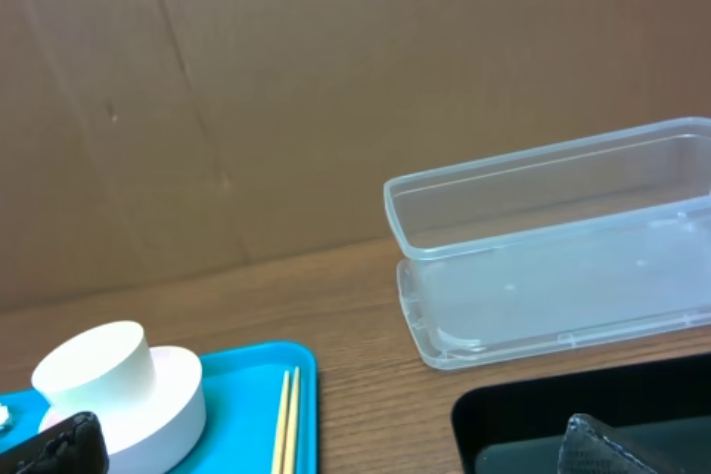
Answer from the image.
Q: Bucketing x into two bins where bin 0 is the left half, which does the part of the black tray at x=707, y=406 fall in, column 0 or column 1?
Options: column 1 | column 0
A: column 1
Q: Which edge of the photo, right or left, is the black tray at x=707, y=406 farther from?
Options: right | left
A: left
